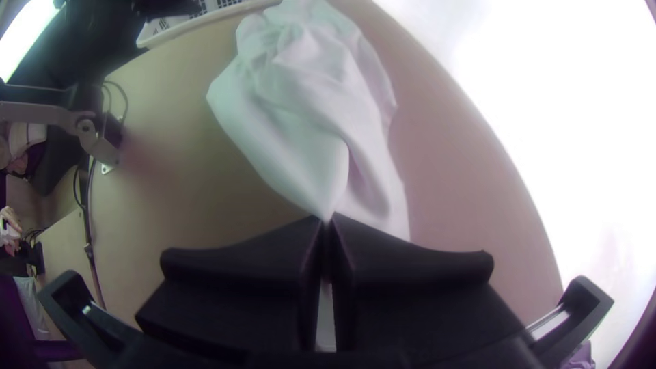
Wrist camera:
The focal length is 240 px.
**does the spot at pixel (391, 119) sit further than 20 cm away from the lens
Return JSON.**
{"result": true}

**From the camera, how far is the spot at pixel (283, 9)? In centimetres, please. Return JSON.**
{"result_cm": 45.3}

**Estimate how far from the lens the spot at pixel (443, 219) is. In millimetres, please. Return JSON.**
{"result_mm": 289}

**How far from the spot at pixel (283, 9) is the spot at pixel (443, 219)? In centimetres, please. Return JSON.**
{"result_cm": 52.4}

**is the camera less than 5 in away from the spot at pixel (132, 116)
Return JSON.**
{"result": false}

